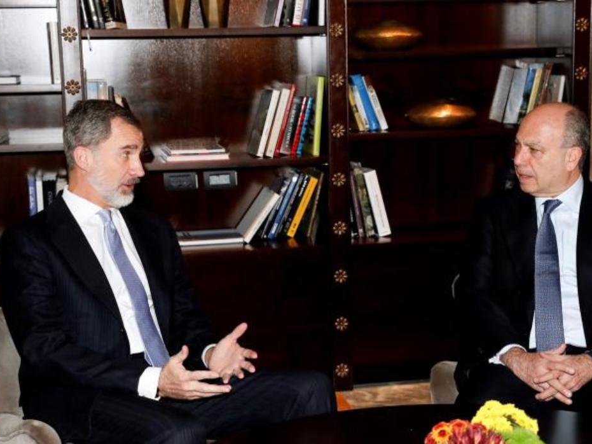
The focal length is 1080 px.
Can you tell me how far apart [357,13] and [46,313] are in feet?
7.56

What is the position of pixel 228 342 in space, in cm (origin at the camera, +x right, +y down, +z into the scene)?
(-17, 30, 271)

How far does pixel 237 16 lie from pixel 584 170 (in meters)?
1.55

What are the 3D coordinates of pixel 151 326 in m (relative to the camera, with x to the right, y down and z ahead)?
(-0.39, 0.28, 2.89)

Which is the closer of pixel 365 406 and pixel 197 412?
pixel 197 412

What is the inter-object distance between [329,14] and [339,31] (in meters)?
0.08

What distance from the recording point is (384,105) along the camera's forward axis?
461 cm

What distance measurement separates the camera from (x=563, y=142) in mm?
3118

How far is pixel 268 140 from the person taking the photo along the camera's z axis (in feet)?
14.1

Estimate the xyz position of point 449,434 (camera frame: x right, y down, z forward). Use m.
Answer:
(0.27, 0.37, 1.87)

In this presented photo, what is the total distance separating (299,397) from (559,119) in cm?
112

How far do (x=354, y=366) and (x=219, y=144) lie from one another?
108 cm

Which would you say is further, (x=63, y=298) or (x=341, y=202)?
(x=341, y=202)

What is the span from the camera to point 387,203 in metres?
4.68

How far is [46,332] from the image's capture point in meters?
2.67

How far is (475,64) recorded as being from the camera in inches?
182

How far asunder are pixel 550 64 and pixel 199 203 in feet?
5.13

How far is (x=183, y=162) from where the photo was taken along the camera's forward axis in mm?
4166

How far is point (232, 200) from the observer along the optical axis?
4.58m

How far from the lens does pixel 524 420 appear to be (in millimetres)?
1967
